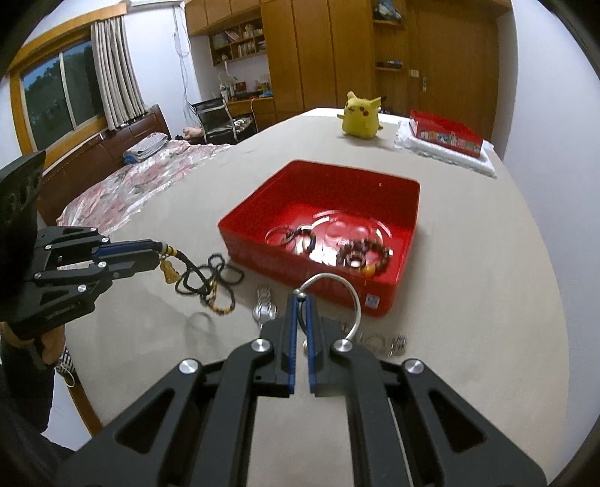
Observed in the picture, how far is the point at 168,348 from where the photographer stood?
23.9 cm

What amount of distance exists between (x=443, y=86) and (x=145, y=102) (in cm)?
333.3

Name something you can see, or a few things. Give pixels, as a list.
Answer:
- bangle (337, 292)
- necklace (198, 277)

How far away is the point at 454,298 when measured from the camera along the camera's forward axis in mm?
255

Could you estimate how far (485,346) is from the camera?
0.196 meters

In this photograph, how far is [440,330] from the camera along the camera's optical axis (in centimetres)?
22.7

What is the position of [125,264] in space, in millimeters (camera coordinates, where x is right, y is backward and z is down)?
(-132, -135, 14)

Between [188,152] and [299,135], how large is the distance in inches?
62.81

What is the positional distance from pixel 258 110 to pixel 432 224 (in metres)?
2.611

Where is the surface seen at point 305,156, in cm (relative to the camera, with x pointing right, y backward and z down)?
(1.3, -60.7, -24.9)

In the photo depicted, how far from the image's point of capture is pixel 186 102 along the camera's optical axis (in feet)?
7.689

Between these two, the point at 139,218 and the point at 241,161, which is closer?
the point at 139,218

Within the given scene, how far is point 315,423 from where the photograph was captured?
0.174 metres

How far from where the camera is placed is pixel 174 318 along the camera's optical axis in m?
0.272

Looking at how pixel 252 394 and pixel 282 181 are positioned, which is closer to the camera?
pixel 252 394

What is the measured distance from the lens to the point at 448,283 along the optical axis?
0.274 m

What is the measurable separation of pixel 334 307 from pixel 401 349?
0.097m

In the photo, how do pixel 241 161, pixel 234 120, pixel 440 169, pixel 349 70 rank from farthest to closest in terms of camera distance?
pixel 234 120
pixel 349 70
pixel 241 161
pixel 440 169
